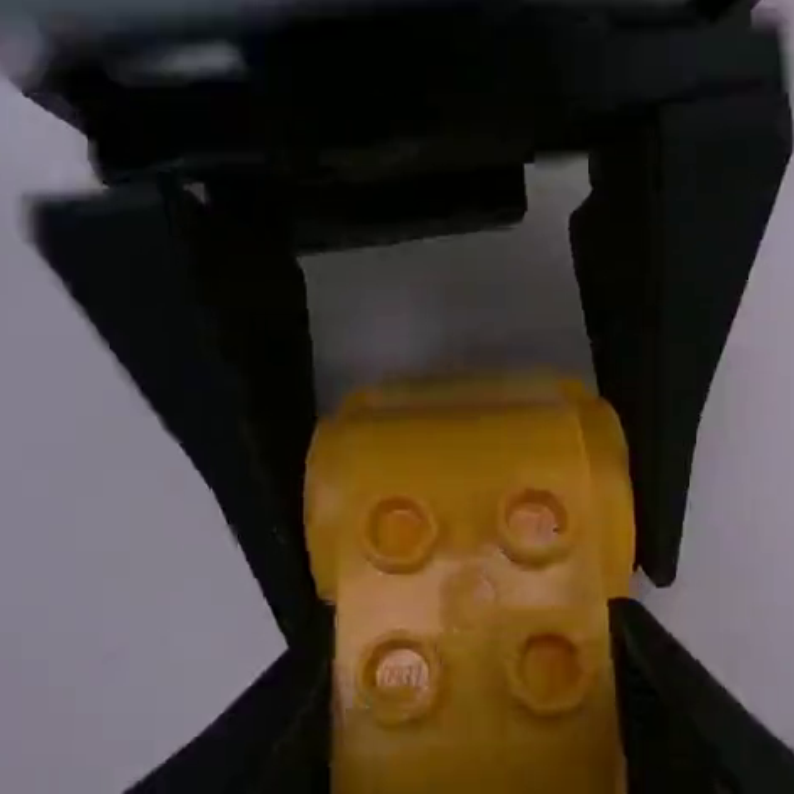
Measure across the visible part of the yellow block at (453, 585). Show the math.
Real span ≈ 4.1 cm
Edges: (317, 585), (627, 585)
Span in the image = 627 - 317 = 310 px
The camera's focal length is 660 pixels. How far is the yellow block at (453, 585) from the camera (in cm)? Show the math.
Distance from the camera = focal length × real span / span in the image = 660 × 4.1 / 310 = 8.7 cm
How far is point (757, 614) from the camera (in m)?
0.131
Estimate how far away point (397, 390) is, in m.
0.099
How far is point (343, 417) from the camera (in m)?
0.094
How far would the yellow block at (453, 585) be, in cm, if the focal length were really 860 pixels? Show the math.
Distance from the camera = focal length × real span / span in the image = 860 × 4.1 / 310 = 11.4 cm
